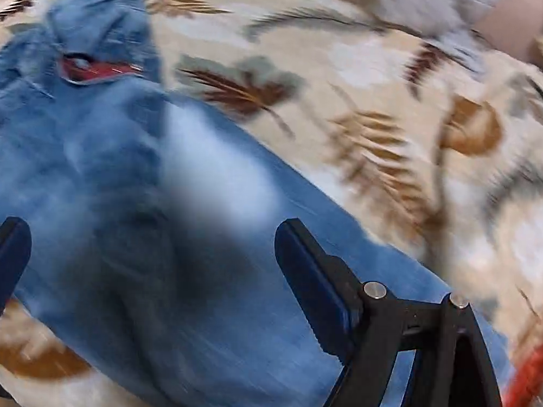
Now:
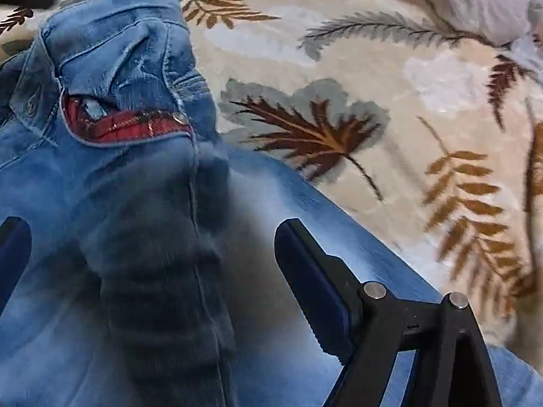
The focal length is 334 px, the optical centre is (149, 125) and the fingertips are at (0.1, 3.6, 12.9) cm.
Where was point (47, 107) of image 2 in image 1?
[47, 69]
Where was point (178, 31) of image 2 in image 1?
[142, 16]
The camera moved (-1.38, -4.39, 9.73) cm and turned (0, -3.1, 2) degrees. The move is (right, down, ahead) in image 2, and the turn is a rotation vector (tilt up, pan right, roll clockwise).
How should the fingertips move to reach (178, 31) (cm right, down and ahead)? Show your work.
Match in image 1: (142, 16)
Lens distortion: too large to triangulate
Estimated depth ≈ 20.5 cm
Right of the camera = (x - centre x) · depth / focal length = (178 - 149) · 20.5 / 334 = 1.8 cm
Down from the camera = (y - centre y) · depth / focal length = (31 - 125) · 20.5 / 334 = -5.8 cm
Offset = (right, down, depth) - fingertips = (1.8, -5.8, 20.5) - (0.1, 3.6, 12.9) = (1.7, -9.4, 7.6) cm
Between the fingers? no
